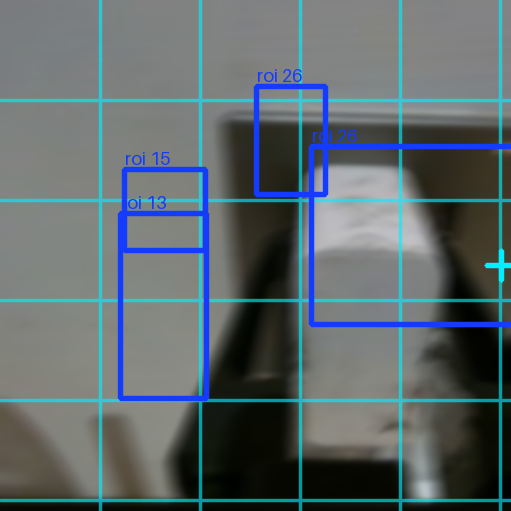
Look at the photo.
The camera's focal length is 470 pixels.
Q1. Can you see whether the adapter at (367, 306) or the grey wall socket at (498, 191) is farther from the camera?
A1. grey wall socket

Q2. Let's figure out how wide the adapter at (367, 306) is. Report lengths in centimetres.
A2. 3.0

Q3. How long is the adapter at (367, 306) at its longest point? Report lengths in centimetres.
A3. 7.2

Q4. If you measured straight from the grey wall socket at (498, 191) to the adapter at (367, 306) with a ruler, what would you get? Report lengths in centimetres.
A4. 5.9

